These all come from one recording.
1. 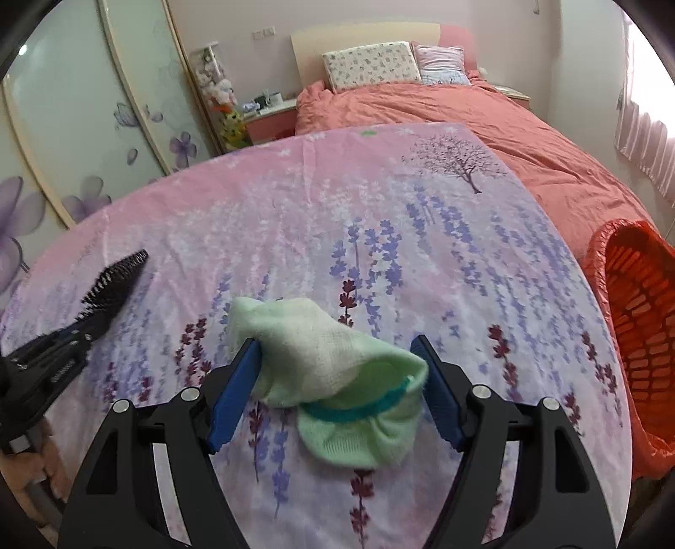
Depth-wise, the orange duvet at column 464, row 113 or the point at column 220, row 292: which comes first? point at column 220, row 292
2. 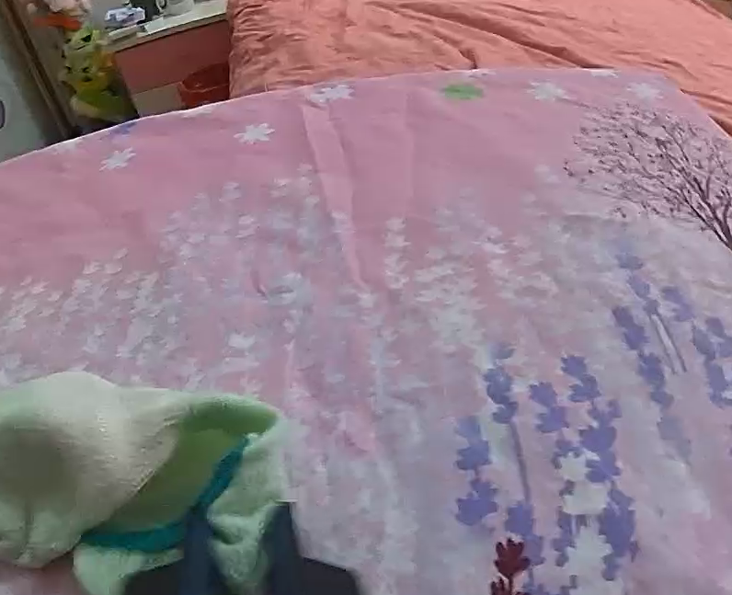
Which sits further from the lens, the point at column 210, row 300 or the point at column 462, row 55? point at column 462, row 55
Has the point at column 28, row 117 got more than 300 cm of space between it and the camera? no
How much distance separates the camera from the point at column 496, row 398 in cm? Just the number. 14.6
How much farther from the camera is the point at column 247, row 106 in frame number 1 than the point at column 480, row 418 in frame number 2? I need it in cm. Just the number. 143.0
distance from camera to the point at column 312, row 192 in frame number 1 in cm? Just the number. 22.5
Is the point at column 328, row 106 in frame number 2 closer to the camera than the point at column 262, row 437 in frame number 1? no
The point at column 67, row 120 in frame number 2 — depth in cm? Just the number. 199.1
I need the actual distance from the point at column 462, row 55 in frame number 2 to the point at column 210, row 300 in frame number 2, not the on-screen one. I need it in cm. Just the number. 99.4
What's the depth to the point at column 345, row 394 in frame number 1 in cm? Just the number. 10.0
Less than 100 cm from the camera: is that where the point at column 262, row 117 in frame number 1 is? no
